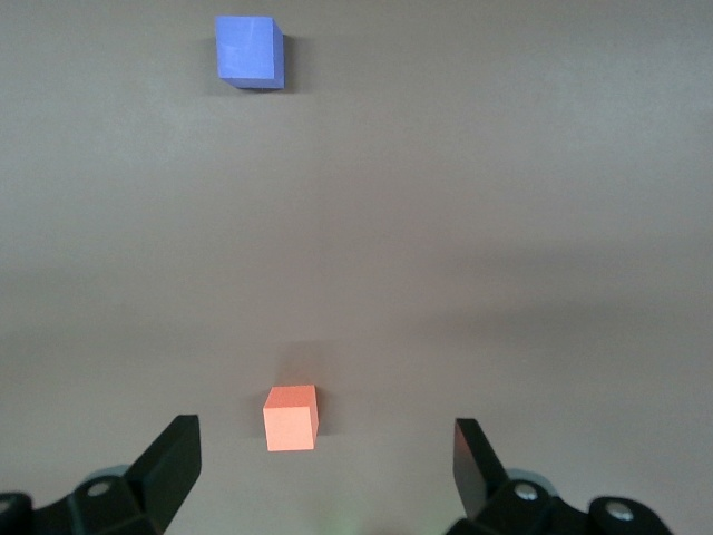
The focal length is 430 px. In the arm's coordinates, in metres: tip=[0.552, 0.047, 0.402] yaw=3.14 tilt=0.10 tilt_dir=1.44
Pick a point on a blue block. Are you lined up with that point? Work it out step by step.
Blue block: at (248, 41)
Where the gripper would land: (351, 249)
Error right in the image: about -0.102 m
Error up in the image: about 0.234 m
Image right, in the arm's axes = (cos(yaw), sin(yaw)) = (cos(3.14), sin(3.14)) = (-1.000, 0.002)
Image up, in the arm's axes = (-sin(yaw), cos(yaw)) = (-0.002, -1.000)
Move = error right * image right + error up * image up = -0.102 * (-1.000, 0.002) + 0.234 * (-0.002, -1.000) = (0.102, -0.234) m
Goal = tip + move = (0.552, 0.047) + (0.102, -0.234) = (0.654, -0.187) m
Length of the move = sqrt(0.102^2 + (-0.234)^2) = 0.255 m
Lined up (within 0.02 m)? 0.255 >= 0.02, so no
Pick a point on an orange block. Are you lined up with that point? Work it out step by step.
Orange block: at (291, 406)
Where the gripper would land: (351, 249)
Error right in the image: about -0.080 m
Error up in the image: about -0.194 m
Image right, in the arm's axes = (cos(yaw), sin(yaw)) = (cos(3.14), sin(3.14)) = (-1.000, 0.002)
Image up, in the arm's axes = (-sin(yaw), cos(yaw)) = (-0.002, -1.000)
Move = error right * image right + error up * image up = -0.080 * (-1.000, 0.002) + (-0.194) * (-0.002, -1.000) = (0.080, 0.194) m
Goal = tip + move = (0.552, 0.047) + (0.080, 0.194) = (0.632, 0.241) m
Length of the move = sqrt(0.080^2 + 0.194^2) = 0.210 m
Lined up (within 0.02 m)? 0.210 >= 0.02, so no
